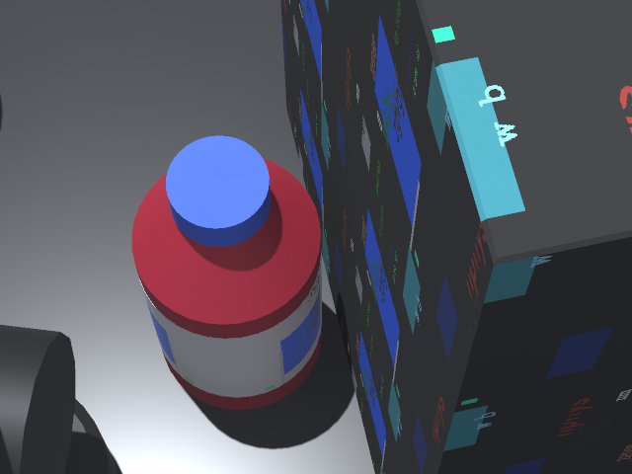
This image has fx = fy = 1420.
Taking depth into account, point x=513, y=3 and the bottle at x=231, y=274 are 8 inches apart.
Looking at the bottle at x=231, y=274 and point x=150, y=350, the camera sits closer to the bottle at x=231, y=274.
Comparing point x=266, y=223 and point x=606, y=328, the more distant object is point x=266, y=223.
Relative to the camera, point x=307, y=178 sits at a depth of 21 inches.
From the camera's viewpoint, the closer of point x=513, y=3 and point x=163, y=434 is point x=513, y=3.
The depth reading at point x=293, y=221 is 17 inches.
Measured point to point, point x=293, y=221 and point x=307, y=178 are 4 inches apart.
